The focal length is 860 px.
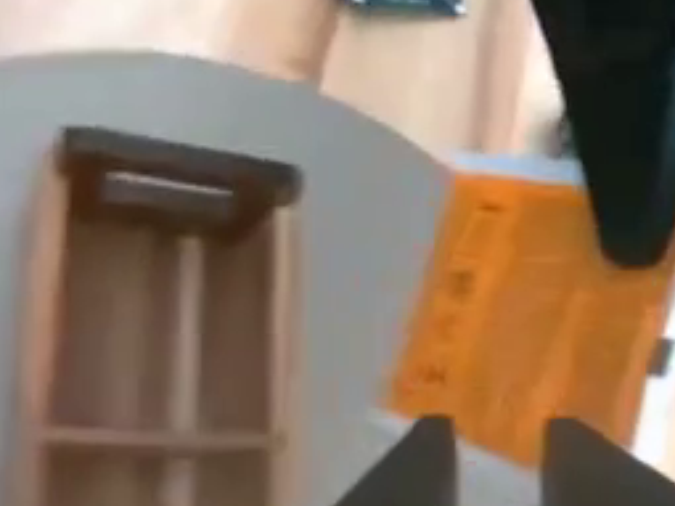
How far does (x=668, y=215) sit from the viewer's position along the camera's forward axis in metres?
0.143

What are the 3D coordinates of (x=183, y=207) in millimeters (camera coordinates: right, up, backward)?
(-48, 14, -283)

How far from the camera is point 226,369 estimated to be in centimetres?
28.9

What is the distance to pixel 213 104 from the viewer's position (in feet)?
1.106

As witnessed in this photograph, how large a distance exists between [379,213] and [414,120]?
49mm

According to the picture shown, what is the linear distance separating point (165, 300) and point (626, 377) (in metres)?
0.189

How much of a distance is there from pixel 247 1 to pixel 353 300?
129 millimetres

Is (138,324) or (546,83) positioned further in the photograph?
(546,83)

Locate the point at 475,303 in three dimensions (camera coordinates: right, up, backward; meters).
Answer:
(0.028, -0.010, -0.172)

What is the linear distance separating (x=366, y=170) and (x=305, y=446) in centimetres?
11.5

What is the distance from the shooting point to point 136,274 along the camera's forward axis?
11.64 inches

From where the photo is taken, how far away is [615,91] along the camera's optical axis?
149mm

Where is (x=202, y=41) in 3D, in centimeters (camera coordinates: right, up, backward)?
(-5.1, 8.1, -34.4)

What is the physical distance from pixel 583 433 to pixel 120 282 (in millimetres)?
222

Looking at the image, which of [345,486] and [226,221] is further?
[345,486]

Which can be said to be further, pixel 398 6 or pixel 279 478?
pixel 398 6

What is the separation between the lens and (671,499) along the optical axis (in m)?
0.076

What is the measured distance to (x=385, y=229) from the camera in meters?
0.350

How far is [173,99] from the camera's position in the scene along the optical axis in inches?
13.05

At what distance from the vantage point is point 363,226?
34.7 centimetres

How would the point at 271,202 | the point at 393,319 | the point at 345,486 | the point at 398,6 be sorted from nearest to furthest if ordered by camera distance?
the point at 271,202
the point at 345,486
the point at 393,319
the point at 398,6

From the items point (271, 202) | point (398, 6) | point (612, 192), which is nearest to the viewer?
point (612, 192)

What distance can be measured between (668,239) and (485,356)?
4.2 centimetres
